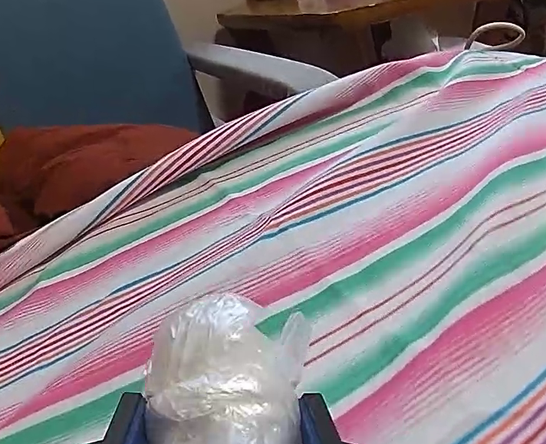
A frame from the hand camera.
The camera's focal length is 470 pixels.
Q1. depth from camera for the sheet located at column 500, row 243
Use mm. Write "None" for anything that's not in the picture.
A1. 215 mm

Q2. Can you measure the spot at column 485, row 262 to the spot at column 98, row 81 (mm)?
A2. 771 mm

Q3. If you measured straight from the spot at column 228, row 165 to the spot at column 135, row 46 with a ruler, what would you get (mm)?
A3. 583 mm

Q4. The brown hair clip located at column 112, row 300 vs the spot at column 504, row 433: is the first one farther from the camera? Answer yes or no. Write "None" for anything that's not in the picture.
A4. None

